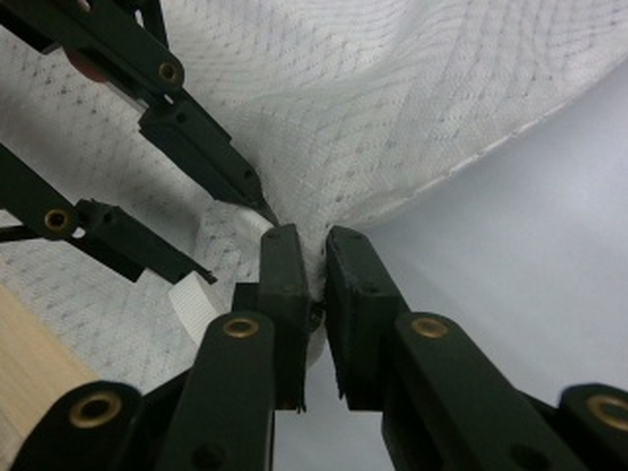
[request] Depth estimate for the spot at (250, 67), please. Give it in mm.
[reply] 174 mm
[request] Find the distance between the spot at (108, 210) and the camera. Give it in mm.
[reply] 106 mm
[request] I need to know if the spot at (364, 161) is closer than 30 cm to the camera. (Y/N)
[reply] Y
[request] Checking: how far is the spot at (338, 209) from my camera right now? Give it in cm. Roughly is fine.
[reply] 11 cm
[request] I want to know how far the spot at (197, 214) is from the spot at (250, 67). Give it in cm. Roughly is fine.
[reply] 7 cm
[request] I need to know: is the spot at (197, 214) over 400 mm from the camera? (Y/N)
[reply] N
